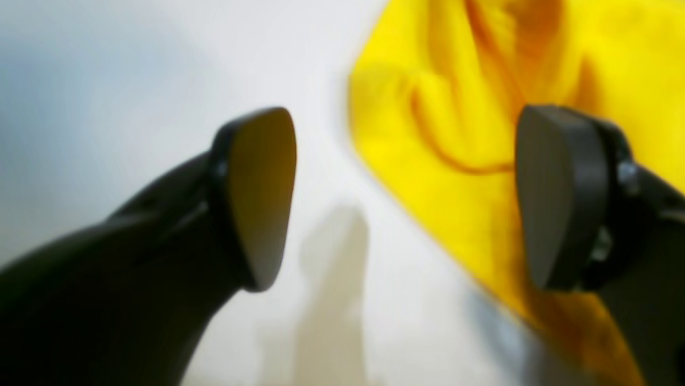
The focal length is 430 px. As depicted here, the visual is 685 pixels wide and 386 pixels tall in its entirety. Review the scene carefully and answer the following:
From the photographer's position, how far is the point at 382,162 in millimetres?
209

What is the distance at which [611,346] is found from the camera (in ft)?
0.682

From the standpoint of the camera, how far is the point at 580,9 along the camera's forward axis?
185 millimetres

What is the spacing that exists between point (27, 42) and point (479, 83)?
202mm

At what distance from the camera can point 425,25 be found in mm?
213

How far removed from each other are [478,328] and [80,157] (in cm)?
19.6

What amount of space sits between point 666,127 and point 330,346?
196 mm

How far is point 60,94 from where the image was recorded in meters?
0.204

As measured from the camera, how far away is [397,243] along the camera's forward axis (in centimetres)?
21.1

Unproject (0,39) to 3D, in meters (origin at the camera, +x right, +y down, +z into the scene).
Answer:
(-0.143, -0.066, 0.203)

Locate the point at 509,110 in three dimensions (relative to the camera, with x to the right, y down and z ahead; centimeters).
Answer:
(8.6, -4.3, 21.1)

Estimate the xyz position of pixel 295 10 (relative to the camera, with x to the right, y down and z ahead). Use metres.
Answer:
(-0.022, -0.089, 0.212)

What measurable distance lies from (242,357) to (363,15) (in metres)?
0.170

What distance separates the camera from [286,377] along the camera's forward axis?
0.205 metres

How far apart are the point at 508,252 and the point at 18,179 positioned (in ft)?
0.716

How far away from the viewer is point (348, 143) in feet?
0.691

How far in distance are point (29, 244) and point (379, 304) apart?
0.148 metres

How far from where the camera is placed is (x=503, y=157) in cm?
20.7
